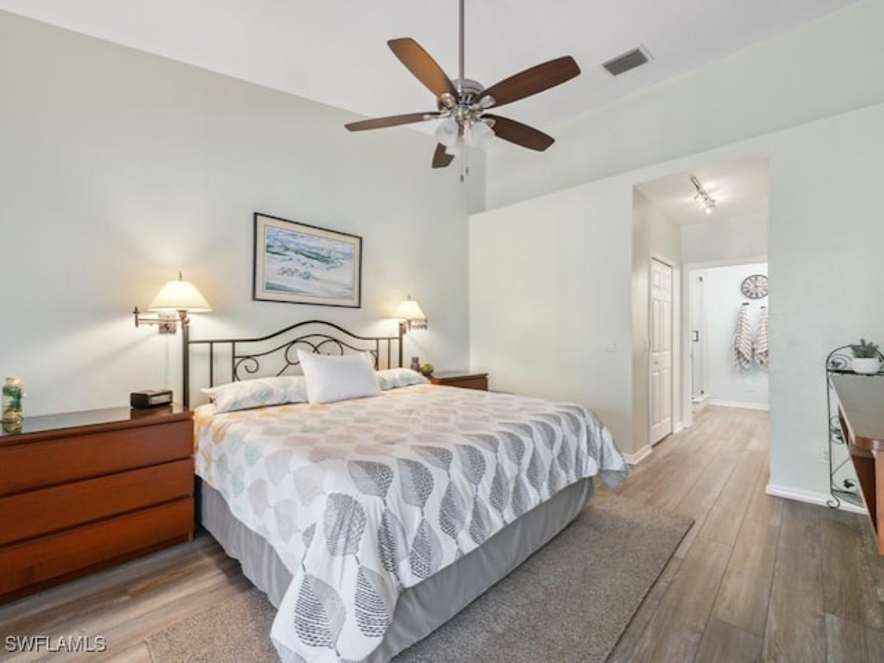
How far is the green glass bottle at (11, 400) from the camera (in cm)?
201.0
